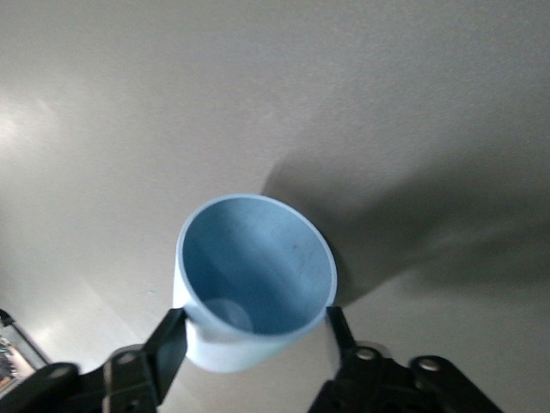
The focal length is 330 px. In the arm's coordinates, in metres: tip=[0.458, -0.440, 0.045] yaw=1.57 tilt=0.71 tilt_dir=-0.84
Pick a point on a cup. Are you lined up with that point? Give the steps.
Cup: pixel (255, 285)
Spot straight below the gripper: (256, 336)
Error right in the image ≈ -0.023 m
Error up in the image ≈ -0.002 m
Image right, in the arm's axes = (cos(yaw), sin(yaw)) = (cos(1.57), sin(1.57)) = (0.001, 1.000)
Image up, in the arm's axes = (-sin(yaw), cos(yaw)) = (-1.000, 0.001)
Move = error right · image right + error up · image up = -0.023 · (0.001, 1.000) + (-0.002) · (-1.000, 0.001) = (0.002, -0.023) m
Goal = tip + move = (0.458, -0.440) + (0.002, -0.023) = (0.460, -0.463) m
Length of the move = √(0.002² + (-0.023)²) = 0.023 m
Lined up (within 0.02 m)? 0.023 ≥ 0.02, so no
